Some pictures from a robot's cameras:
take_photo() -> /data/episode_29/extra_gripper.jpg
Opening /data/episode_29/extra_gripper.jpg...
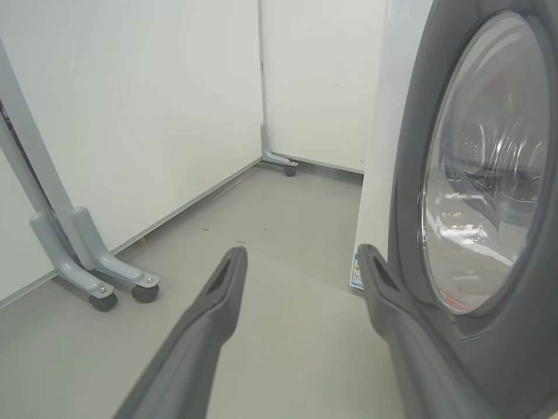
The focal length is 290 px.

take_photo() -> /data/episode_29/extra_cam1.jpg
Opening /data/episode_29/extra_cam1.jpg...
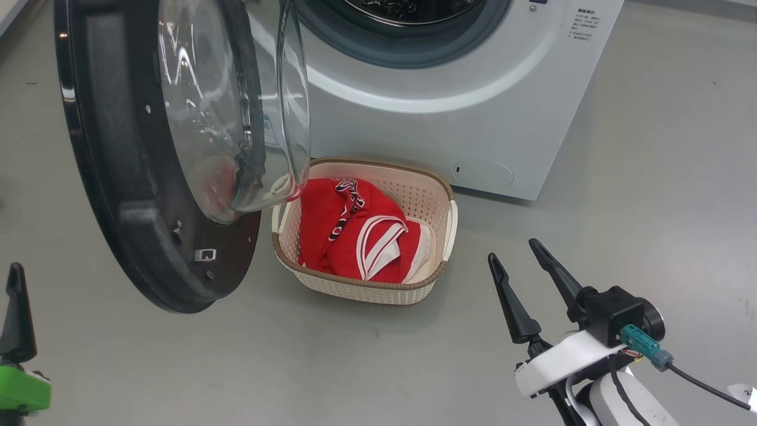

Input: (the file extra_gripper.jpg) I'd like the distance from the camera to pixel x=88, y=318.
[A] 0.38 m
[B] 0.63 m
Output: [B] 0.63 m
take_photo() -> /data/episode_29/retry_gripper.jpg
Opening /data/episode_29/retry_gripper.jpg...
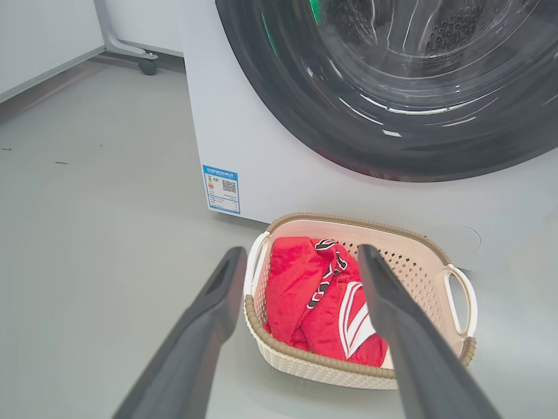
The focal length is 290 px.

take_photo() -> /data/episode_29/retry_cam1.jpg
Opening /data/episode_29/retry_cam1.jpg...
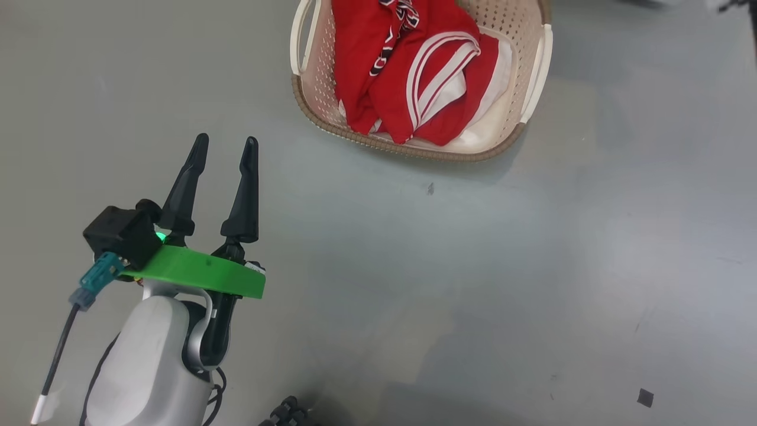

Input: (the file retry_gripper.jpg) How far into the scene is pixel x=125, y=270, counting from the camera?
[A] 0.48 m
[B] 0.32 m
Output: [A] 0.48 m
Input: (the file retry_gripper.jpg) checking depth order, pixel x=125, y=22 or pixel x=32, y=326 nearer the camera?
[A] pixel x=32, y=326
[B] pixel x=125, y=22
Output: [A] pixel x=32, y=326
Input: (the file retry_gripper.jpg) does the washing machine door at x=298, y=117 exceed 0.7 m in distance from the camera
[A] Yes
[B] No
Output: [B] No
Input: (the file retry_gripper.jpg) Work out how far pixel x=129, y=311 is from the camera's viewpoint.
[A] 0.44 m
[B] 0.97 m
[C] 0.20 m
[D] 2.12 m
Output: [A] 0.44 m
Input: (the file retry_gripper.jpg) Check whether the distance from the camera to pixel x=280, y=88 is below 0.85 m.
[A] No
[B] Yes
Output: [B] Yes
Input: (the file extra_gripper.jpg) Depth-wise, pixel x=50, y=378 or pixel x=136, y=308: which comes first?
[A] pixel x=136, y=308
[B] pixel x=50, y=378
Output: [B] pixel x=50, y=378
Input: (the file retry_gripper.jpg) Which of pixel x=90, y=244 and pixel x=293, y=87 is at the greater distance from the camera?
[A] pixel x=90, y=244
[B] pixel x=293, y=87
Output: [A] pixel x=90, y=244
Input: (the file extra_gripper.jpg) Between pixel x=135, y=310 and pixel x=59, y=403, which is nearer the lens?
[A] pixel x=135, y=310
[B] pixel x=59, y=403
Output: [B] pixel x=59, y=403
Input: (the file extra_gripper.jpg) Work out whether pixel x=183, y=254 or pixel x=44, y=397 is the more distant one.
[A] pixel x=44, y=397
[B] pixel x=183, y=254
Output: [B] pixel x=183, y=254
